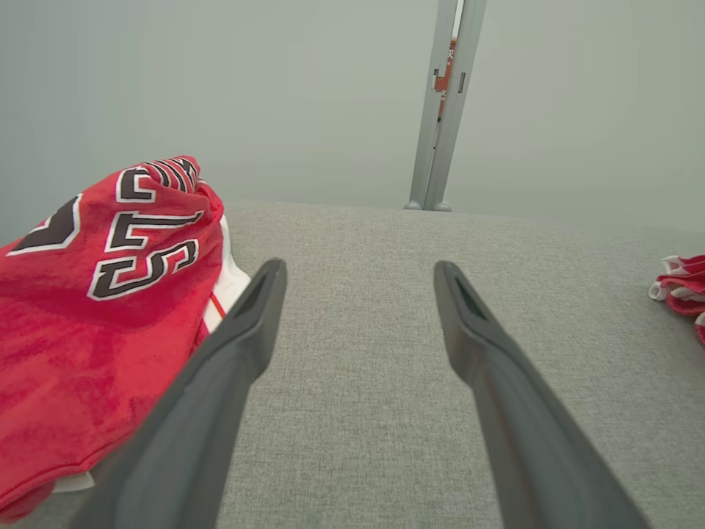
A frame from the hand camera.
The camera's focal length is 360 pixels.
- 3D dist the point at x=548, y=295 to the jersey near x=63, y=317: 344 mm
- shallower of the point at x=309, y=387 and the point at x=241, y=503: the point at x=241, y=503
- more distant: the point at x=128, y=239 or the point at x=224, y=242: the point at x=224, y=242
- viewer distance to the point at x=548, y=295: 303 mm
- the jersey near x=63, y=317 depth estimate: 194 mm
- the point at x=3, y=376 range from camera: 158 mm
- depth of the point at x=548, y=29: 597 mm
